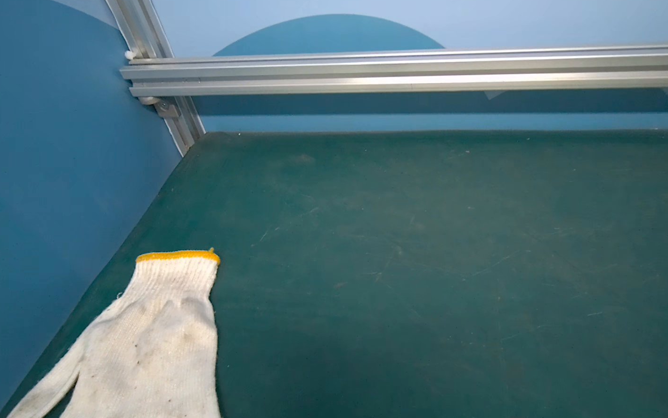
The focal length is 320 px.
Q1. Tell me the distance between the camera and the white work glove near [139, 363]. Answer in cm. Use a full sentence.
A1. Seen from the camera, the white work glove near [139, 363] lies at a depth of 21.6 cm.

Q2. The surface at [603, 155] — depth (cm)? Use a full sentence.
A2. Looking through the camera, the surface at [603, 155] is about 32.9 cm away.

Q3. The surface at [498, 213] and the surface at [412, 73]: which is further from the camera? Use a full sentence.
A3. In this photo, of the surface at [498, 213] and the surface at [412, 73], the more distant one is the surface at [412, 73].

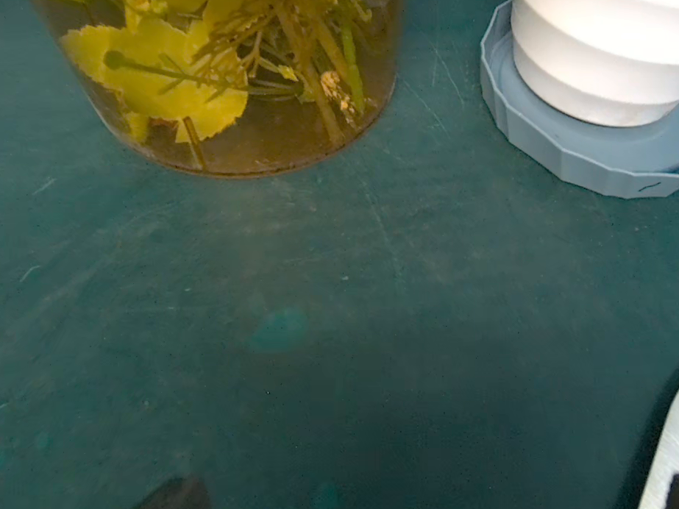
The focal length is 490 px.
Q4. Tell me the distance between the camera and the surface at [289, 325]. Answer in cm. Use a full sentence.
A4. Seen from the camera, the surface at [289, 325] lies at a depth of 19.3 cm.

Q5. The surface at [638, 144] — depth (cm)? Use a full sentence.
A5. Looking through the camera, the surface at [638, 144] is about 22.9 cm away.

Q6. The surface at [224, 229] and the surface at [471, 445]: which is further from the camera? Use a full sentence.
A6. In this photo, of the surface at [224, 229] and the surface at [471, 445], the more distant one is the surface at [224, 229].

